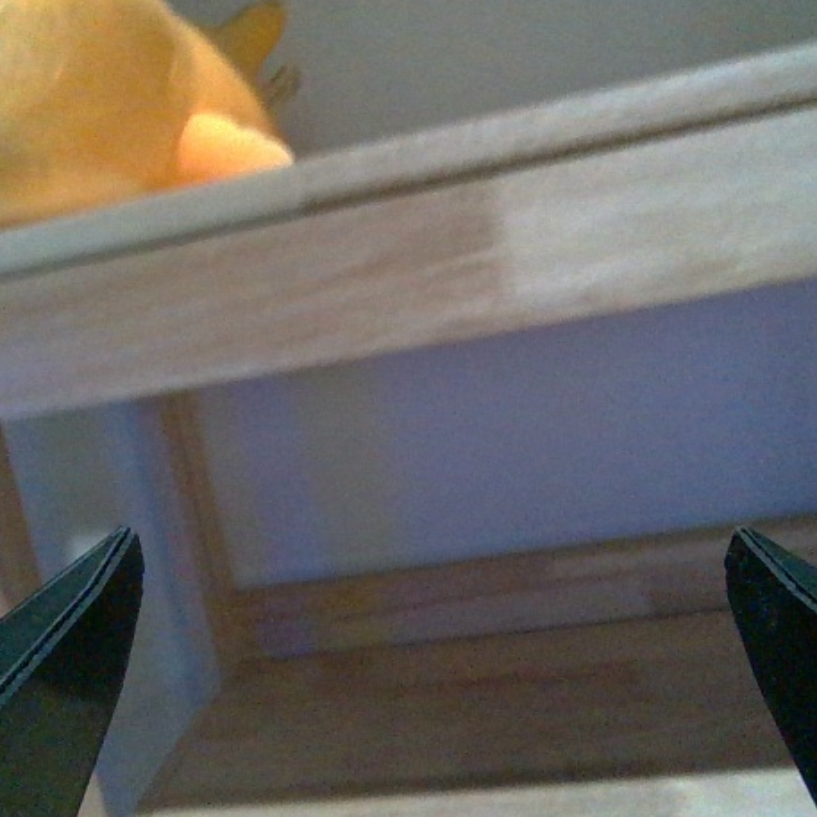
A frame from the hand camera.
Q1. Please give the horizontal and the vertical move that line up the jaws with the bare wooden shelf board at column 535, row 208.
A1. right by 4.5 centimetres, up by 0.7 centimetres

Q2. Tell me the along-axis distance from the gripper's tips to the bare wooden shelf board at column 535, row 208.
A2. around 15.4 centimetres

